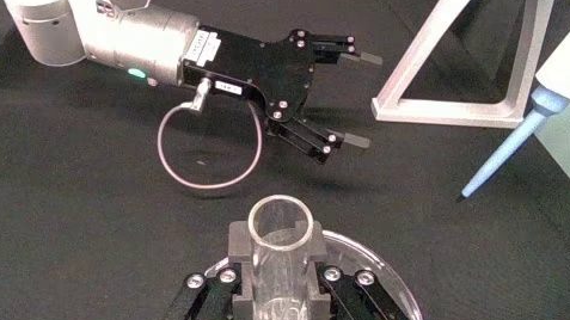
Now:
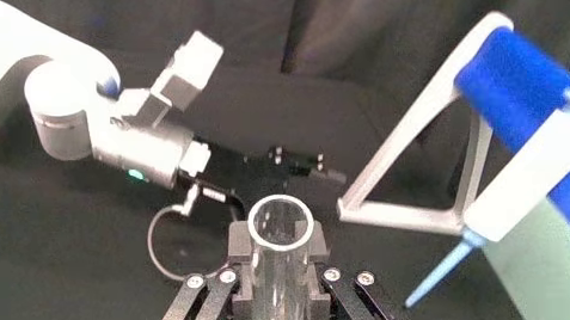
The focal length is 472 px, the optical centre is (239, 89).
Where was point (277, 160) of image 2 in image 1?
[300, 44]
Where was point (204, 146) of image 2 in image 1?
[213, 34]
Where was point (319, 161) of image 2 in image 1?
[350, 43]
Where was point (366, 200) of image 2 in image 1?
[403, 97]
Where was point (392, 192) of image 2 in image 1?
[432, 90]
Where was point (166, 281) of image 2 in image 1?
[185, 191]
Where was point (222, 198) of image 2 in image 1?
[238, 91]
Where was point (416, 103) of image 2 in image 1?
out of view
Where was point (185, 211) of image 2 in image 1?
[196, 107]
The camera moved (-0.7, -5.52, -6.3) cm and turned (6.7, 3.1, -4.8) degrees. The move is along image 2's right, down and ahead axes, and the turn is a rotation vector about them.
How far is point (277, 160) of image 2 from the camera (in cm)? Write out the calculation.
In image 1: (300, 44)
Lens distortion: small
Corrected for the turn = (300, 44) rotated by (-6.7, -3.1, 4.8) degrees = (275, 104)
Shift in y = 104 - 160 = -56 px
Pixels from centre = 104 - 89 = 15 px
Depth = (focal length · move down - pixels from centre · move ahead) / shift = (472 · (-5.52) - 15 · (-6.3)) / (-56) = (-2605.44 - (-94.5)) / (-56) = -2510.94 / (-56) = 44.8 cm
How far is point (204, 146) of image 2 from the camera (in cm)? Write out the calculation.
In image 1: (213, 34)
Lens distortion: small
Corrected for the turn = (213, 34) rotated by (-6.7, -3.1, 4.8) degrees = (190, 86)
Shift in y = 86 - 146 = -60 px
Pixels from centre = 86 - 89 = -3 px
Depth = (focal length · move down - pixels from centre · move ahead) / shift = (472 · (-5.52) - (-3) · (-6.3)) / (-60) = (-2605.44 - 18.9) / (-60) = -2624.34 / (-60) = 43.7 cm
